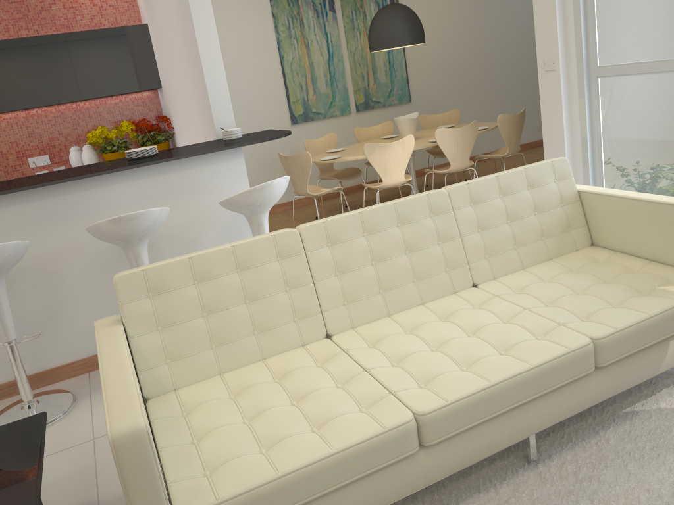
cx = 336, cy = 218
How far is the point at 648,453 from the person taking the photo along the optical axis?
7.09ft

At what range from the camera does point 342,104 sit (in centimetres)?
741

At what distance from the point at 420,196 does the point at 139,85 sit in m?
4.30

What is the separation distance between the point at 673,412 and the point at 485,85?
6.54 meters

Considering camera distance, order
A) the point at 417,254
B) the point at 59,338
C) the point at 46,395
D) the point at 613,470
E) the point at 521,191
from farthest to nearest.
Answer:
1. the point at 59,338
2. the point at 46,395
3. the point at 521,191
4. the point at 417,254
5. the point at 613,470

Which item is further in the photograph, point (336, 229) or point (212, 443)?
point (336, 229)

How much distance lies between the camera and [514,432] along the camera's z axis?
208 centimetres

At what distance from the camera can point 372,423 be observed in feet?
6.18

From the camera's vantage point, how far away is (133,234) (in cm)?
312

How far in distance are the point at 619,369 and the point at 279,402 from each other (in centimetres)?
132

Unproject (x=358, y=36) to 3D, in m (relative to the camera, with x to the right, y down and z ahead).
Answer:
(0.27, -2.29, 7.35)

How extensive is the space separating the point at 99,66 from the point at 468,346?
5077mm

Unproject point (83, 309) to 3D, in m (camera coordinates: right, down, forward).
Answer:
(-1.55, 0.56, 3.57)

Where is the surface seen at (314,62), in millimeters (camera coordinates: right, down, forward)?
(-271, -1921, 7168)

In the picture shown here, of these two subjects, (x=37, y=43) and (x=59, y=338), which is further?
(x=37, y=43)

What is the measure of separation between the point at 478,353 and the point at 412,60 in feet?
20.1

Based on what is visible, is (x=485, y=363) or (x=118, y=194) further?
(x=118, y=194)

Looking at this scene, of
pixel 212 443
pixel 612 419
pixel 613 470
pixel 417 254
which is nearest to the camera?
pixel 212 443

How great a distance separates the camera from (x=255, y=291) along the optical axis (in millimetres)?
2443

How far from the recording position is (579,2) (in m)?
4.58

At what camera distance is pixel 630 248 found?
290 cm

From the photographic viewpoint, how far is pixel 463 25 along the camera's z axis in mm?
7982

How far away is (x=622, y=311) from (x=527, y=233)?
70cm
